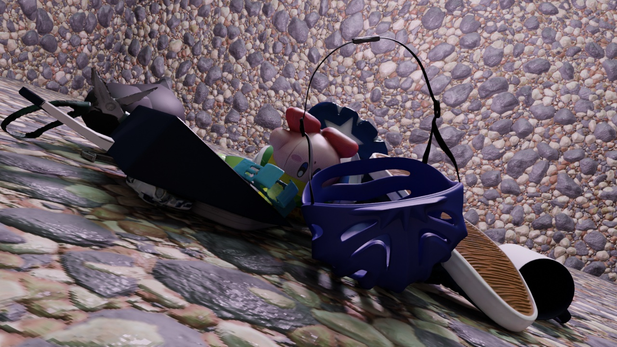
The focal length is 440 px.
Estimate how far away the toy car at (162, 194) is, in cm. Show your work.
Opposite edges: (126, 182), (192, 206)
True size across the view ≈ 7.5 cm
Size in the image = √((192 - 126)² + (206 - 182)²) = 70 px
Distance from the camera = focal length · true size / size in the image = 440 · 7.5 / 70 = 47.1 cm
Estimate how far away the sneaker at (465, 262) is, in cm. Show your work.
Opposite edges: (391, 168), (530, 325)
True size across the view ≈ 26.6 cm
Size in the image = √((530 - 391)² + (325 - 168)²) = 210 px
Distance from the camera = focal length · true size / size in the image = 440 · 26.6 / 210 = 55.7 cm
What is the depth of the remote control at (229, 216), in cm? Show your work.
Opposite edges: (193, 203), (270, 227)
True size across the view ≈ 10.0 cm
Size in the image = √((270 - 193)² + (227 - 203)²) = 81 px
Distance from the camera = focal length · true size / size in the image = 440 · 10.0 / 81 = 54.3 cm
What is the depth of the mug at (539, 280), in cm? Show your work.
Opposite edges: (523, 246), (563, 323)
True size across the view ≈ 11.7 cm
Size in the image = √((563 - 523)² + (323 - 246)²) = 87 px
Distance from the camera = focal length · true size / size in the image = 440 · 11.7 / 87 = 59.2 cm
